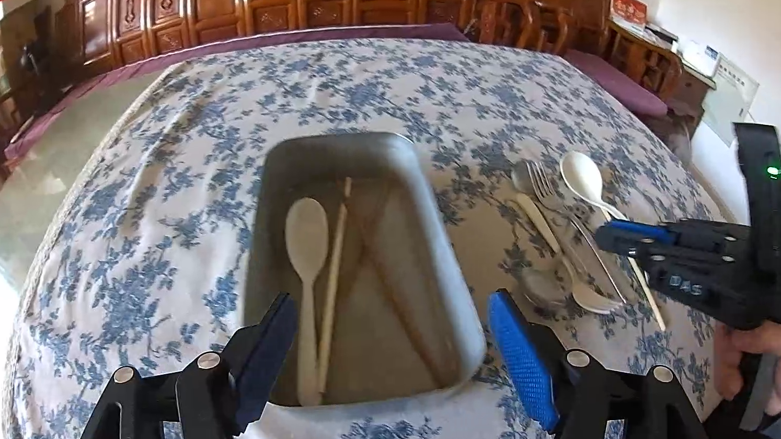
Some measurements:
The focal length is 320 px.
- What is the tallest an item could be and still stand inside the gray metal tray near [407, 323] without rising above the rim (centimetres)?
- 4.9 centimeters
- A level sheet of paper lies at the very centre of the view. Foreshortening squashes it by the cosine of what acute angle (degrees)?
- 42°
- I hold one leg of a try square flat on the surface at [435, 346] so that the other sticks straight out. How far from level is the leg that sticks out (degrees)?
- 88°
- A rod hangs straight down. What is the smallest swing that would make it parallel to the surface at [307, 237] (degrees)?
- 70°
